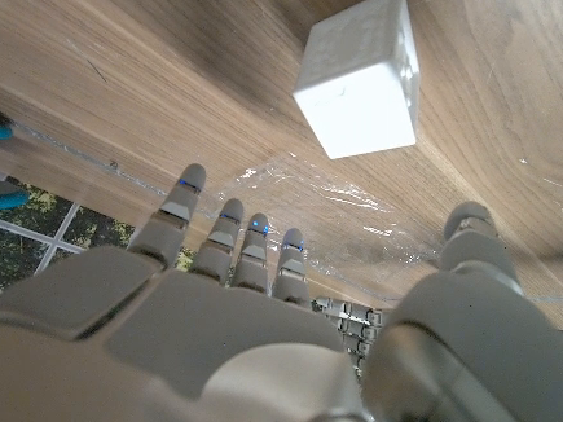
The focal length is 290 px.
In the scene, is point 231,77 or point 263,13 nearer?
point 263,13

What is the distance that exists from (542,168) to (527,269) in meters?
0.227

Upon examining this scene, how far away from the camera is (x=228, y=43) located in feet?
0.658

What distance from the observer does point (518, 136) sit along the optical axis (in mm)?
204

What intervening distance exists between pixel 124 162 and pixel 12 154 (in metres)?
0.219

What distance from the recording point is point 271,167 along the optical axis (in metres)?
0.317

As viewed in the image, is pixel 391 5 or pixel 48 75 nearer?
pixel 391 5

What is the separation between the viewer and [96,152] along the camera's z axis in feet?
1.272

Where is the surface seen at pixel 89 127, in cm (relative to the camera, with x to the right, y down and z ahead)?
(-21.7, -8.7, 34.0)

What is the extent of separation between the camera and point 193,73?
0.232 m

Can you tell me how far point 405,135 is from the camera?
0.156 meters

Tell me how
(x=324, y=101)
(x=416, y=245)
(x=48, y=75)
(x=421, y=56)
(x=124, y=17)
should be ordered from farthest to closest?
(x=416, y=245)
(x=48, y=75)
(x=124, y=17)
(x=421, y=56)
(x=324, y=101)

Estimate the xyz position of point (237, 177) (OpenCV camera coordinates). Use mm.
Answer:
(-53, -37, 353)

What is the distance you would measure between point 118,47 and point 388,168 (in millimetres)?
242

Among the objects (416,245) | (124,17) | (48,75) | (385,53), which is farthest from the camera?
(416,245)

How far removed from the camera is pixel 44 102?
319mm

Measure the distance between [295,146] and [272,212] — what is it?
15.6 cm

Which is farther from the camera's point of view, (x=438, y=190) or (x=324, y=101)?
(x=438, y=190)

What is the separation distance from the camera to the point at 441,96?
0.192m

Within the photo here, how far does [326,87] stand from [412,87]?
0.051m

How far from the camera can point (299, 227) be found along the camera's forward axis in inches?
17.35

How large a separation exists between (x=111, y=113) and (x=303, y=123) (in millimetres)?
201

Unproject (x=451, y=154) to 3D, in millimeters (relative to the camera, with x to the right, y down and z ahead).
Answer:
(141, -43, 234)
